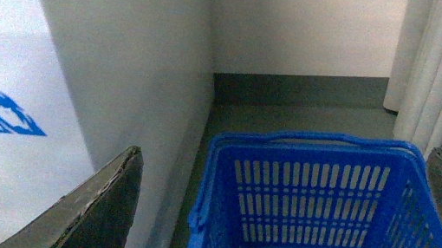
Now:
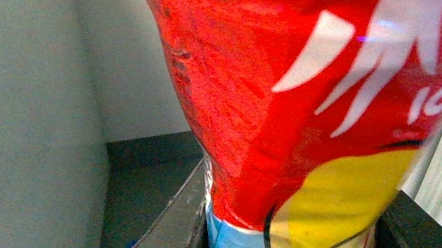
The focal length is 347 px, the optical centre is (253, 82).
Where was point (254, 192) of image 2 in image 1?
out of view
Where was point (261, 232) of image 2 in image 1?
out of view
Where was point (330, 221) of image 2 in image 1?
out of view
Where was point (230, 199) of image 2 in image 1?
moved
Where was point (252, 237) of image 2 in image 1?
out of view
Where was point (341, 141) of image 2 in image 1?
moved
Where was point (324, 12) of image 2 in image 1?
out of view
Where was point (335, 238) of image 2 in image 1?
out of view
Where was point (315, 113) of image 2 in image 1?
out of view
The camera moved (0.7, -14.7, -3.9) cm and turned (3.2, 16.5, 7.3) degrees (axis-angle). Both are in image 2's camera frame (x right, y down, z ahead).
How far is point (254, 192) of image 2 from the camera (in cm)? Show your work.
In image 1: out of view, so can't triangulate
Depth by eye: about 6.3 cm
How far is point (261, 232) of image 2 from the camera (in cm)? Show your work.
In image 1: out of view, so can't triangulate
Depth by eye: about 6.5 cm
